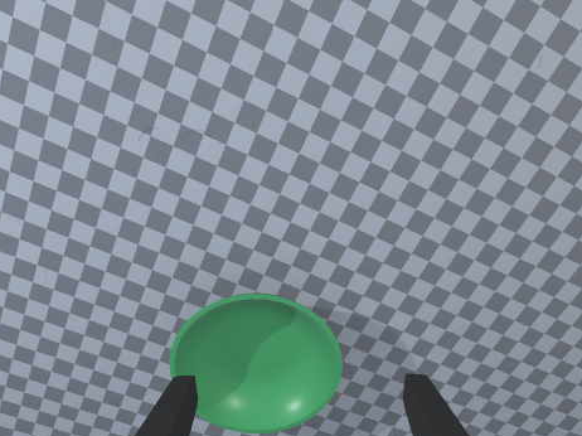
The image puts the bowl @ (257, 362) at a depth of 253 mm.
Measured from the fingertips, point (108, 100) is 171 mm away.
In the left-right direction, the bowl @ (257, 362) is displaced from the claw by 25 mm to the left.
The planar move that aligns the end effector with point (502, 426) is 150 mm to the right and 162 mm down.
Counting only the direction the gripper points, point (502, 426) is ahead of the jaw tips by 135 mm.
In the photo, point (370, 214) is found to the right of the gripper.
